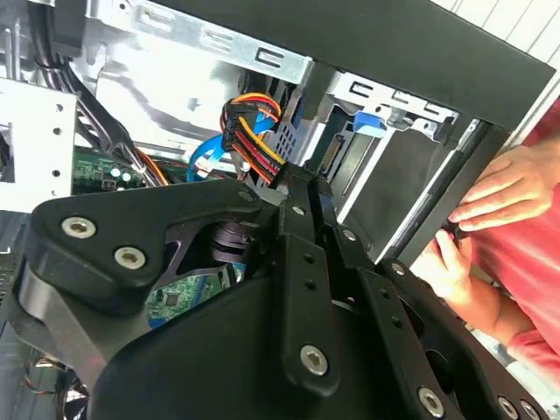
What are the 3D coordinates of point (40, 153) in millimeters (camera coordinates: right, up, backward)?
(-99, 23, -143)

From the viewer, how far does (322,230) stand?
0.415 feet

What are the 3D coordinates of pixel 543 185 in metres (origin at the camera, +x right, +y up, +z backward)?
(0.324, 0.027, -0.419)

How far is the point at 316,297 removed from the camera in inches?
3.08

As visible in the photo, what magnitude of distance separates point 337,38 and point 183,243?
103 mm

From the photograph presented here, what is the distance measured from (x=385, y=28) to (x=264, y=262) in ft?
0.37

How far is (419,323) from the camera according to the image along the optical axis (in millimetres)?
101

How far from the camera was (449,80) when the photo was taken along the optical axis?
6.51 inches

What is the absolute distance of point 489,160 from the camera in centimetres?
20.6

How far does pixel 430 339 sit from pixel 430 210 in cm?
14.0

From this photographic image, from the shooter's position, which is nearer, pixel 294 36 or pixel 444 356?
pixel 444 356

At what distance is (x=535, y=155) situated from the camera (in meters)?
0.45

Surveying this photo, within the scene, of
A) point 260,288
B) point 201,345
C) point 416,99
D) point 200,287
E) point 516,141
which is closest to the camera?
point 201,345

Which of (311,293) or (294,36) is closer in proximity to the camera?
(311,293)

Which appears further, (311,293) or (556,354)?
(556,354)

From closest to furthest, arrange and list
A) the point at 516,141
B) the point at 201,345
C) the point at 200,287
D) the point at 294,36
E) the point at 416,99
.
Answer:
the point at 201,345
the point at 294,36
the point at 416,99
the point at 200,287
the point at 516,141

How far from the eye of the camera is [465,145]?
0.20m

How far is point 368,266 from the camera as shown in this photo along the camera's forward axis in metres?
0.11

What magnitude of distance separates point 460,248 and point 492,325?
318 millimetres

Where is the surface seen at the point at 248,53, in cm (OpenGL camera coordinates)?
(-1.2, 6.1, -13.7)

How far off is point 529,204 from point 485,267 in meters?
0.32

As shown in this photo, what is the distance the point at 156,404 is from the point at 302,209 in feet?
0.27

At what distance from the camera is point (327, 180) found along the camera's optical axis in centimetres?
20.7
